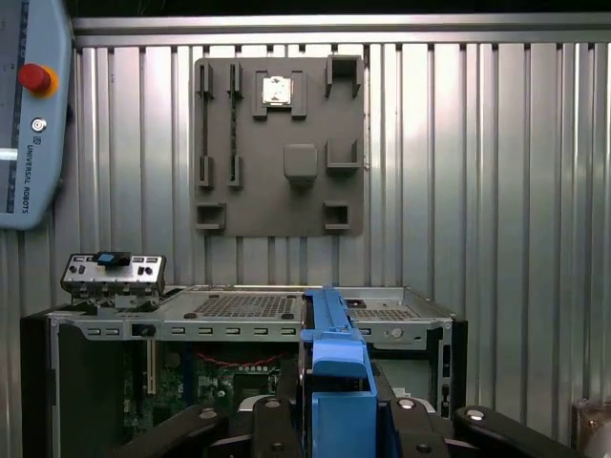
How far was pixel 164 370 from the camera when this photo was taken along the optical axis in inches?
17.97

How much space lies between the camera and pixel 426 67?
464 millimetres

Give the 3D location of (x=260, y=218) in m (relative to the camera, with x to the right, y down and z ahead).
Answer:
(-0.056, -0.019, 0.463)

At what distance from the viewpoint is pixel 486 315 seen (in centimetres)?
47.1

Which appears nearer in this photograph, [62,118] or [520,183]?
[62,118]

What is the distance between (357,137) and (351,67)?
8.1 centimetres

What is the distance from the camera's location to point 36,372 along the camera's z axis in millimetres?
302

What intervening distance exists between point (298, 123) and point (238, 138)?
7.5 centimetres

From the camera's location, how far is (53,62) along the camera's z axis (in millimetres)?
431

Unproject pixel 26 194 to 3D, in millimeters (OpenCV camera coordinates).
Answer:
(-326, -47, 435)

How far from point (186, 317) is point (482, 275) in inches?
14.08

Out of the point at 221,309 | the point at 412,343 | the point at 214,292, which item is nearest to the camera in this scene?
the point at 412,343

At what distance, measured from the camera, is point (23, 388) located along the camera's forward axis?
30.1 cm

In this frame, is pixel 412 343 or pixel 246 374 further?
pixel 246 374

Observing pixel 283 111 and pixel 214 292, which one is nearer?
pixel 214 292

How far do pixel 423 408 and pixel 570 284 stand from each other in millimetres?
466

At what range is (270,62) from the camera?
1.489 feet

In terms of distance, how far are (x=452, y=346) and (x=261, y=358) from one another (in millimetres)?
238

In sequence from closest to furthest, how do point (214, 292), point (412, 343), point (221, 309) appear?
point (412, 343) < point (221, 309) < point (214, 292)

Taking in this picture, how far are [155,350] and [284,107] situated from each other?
1.078ft

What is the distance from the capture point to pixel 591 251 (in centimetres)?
46.8

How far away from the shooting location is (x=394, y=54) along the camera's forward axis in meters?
0.464

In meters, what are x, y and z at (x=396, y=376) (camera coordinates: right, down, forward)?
(0.076, 0.119, 0.314)
